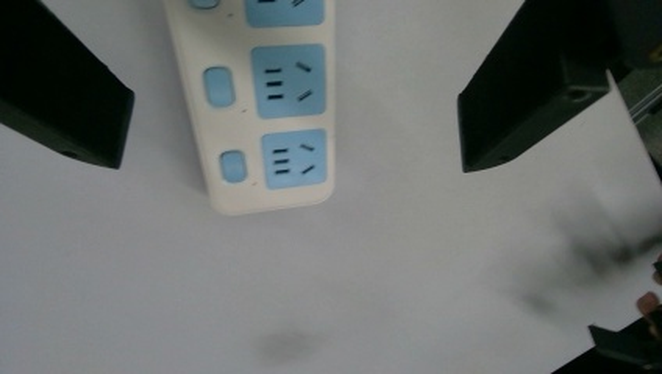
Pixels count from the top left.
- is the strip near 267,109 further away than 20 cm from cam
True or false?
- False.
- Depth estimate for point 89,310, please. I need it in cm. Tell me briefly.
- The camera is 23.9 cm from point 89,310.
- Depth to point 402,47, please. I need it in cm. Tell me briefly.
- Estimated at 19.5 cm.
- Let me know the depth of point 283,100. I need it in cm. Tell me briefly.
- Estimated at 16.4 cm.
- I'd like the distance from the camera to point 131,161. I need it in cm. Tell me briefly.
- It's roughly 19.2 cm from the lens.
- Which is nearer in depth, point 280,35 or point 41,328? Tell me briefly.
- Point 280,35 is nearer the lens.
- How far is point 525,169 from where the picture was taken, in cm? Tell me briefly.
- Roughly 27.1 cm.
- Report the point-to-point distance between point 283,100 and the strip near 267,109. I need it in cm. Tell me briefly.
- They're about 0.9 cm apart.
